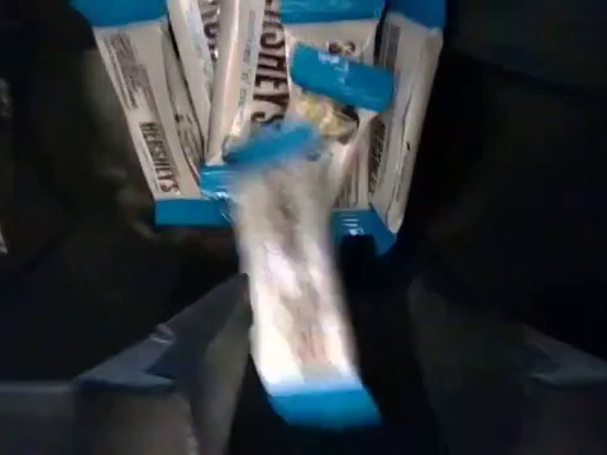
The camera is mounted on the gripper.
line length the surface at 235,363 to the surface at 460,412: 4.7 centimetres
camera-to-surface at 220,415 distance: 7.6 centimetres
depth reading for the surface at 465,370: 7.8 centimetres
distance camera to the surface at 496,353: 6.9 centimetres
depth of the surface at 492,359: 6.9 centimetres
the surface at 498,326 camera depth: 7.5 centimetres
